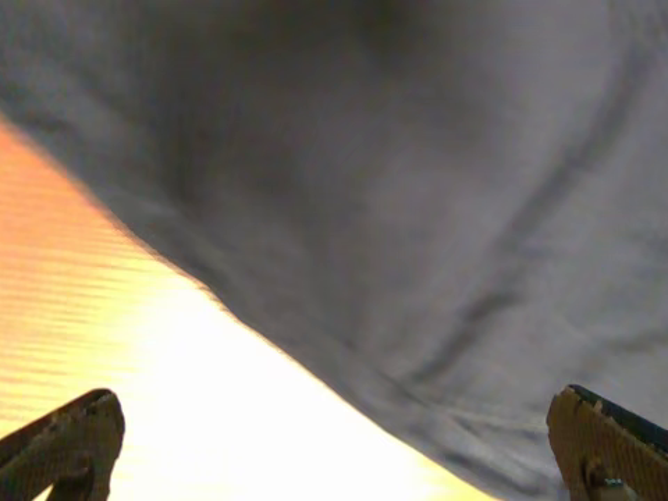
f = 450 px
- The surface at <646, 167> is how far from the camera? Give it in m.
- I'd estimate 0.224 m.
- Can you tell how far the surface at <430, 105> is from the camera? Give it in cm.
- That's 20.3 cm.
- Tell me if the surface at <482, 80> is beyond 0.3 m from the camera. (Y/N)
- N
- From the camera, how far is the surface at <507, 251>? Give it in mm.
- Roughly 220 mm from the viewpoint.
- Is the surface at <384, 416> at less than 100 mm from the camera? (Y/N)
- N
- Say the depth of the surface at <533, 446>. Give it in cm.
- Roughly 23.2 cm.
